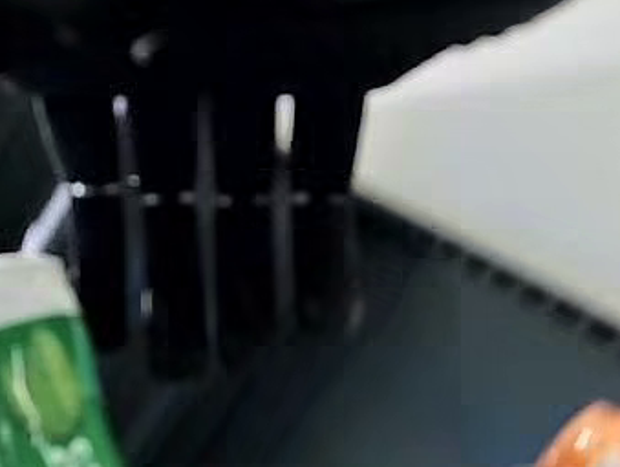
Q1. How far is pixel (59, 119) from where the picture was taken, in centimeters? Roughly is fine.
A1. I'd say 9 centimeters.

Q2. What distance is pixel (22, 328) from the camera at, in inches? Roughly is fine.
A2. The camera is 3 inches from pixel (22, 328).

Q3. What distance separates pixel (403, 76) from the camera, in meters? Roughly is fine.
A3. The camera is 0.08 meters from pixel (403, 76).

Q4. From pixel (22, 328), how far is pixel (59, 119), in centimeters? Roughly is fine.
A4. They're about 4 centimeters apart.

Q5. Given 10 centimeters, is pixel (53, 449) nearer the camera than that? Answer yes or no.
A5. Yes

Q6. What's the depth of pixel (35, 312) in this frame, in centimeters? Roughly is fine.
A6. I'd estimate 8 centimeters.

